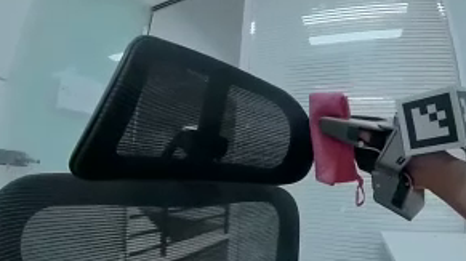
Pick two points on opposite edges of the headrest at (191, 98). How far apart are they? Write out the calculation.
Actual size ~ 16.5 cm
Edges: (190, 179), (193, 50)
Apparent size = sqrt((193 - 190)**2 + (179 - 50)**2) = 129 px
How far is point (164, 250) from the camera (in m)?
0.312
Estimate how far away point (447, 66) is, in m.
0.936
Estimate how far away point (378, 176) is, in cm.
29.1
